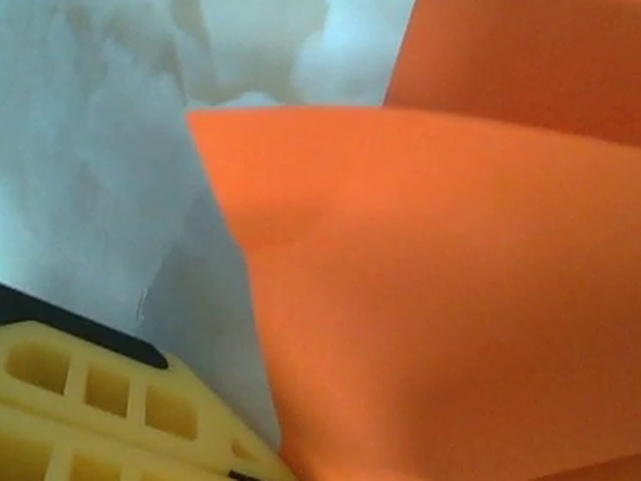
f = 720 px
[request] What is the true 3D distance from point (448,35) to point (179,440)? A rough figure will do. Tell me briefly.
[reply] The estimated distance from point (179,440) to point (448,35) is 8 cm.
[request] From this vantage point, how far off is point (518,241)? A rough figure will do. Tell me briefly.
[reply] The distance between the lens and point (518,241) is 9 cm.
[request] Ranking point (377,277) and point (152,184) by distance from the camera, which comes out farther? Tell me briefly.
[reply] Between point (377,277) and point (152,184), the one lying at greater depth is point (152,184).
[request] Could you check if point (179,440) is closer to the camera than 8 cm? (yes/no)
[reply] no
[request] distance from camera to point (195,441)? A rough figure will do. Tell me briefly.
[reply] Point (195,441) lies at roughly 12 cm from the camera.
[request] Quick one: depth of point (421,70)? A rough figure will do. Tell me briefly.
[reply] In this image, the depth of point (421,70) is roughly 11 cm.
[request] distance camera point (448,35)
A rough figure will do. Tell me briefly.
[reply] Point (448,35) has a depth from the camera of 11 cm.
